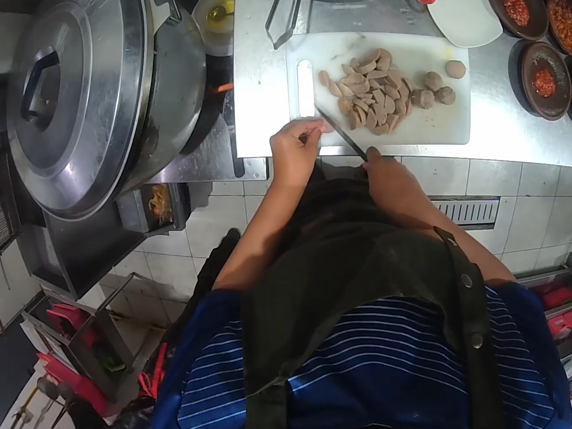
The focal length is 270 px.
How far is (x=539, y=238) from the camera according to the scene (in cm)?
133.2

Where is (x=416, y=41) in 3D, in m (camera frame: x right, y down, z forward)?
(0.214, -0.295, 0.354)

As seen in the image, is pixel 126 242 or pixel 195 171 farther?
pixel 126 242

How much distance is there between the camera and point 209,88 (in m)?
0.680

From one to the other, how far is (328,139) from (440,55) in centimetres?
25.2

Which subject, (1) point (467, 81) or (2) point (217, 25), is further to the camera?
(2) point (217, 25)

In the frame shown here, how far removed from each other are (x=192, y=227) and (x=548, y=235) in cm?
253.6

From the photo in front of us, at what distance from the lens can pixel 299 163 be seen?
1.274 ft

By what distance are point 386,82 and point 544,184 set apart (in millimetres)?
1696

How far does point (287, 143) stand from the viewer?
37.9 cm

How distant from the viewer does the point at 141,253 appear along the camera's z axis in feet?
6.255

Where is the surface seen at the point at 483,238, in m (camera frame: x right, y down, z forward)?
(1.206, 0.168, 1.352)

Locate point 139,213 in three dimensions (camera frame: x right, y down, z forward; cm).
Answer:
(-59.6, 0.5, 99.2)

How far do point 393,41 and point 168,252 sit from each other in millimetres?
1871

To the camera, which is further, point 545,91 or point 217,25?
point 217,25

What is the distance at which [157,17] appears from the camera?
28.3 centimetres

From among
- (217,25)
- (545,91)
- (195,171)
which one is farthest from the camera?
(195,171)

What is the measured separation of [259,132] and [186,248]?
150.4 cm

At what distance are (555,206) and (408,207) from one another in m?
1.957

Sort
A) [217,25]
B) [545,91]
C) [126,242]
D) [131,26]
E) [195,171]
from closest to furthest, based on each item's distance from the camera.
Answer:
[131,26] → [545,91] → [217,25] → [195,171] → [126,242]

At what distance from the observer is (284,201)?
39.4 cm

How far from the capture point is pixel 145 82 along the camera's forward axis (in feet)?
1.025

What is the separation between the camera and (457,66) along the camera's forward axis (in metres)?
0.338
